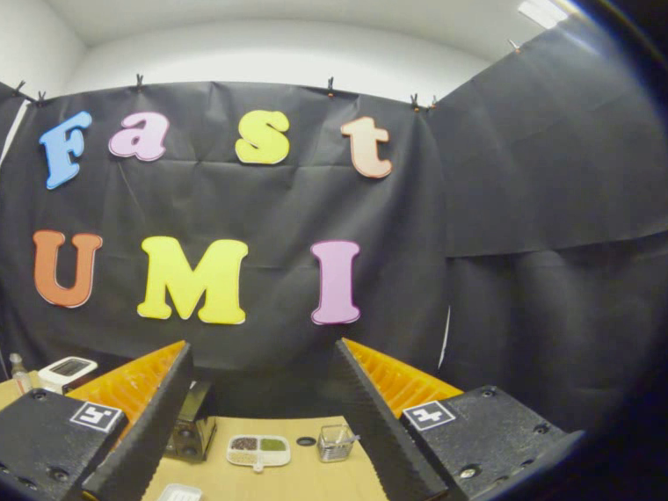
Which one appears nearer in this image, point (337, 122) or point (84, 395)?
point (84, 395)

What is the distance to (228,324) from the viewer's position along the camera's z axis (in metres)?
0.809

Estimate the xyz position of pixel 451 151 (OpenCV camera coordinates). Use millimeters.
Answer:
(504, -438, 1017)

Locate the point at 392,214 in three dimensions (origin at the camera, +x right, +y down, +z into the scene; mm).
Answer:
(207, -137, 965)

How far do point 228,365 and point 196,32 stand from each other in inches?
72.59

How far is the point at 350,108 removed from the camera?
1.025 metres

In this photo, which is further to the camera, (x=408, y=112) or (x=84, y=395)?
(x=408, y=112)

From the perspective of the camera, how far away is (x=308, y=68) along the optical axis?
1020 millimetres

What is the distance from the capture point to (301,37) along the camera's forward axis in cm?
107.1

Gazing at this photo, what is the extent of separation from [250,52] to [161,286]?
1.248 meters

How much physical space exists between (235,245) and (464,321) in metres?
0.856

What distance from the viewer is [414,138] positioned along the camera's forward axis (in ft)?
3.490

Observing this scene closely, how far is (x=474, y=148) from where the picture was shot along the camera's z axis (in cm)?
90.3

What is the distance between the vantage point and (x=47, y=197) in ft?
2.040

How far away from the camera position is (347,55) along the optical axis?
3.630ft

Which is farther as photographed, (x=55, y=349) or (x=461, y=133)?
(x=461, y=133)

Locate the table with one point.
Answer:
[301,495]

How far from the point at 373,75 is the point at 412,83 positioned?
230mm
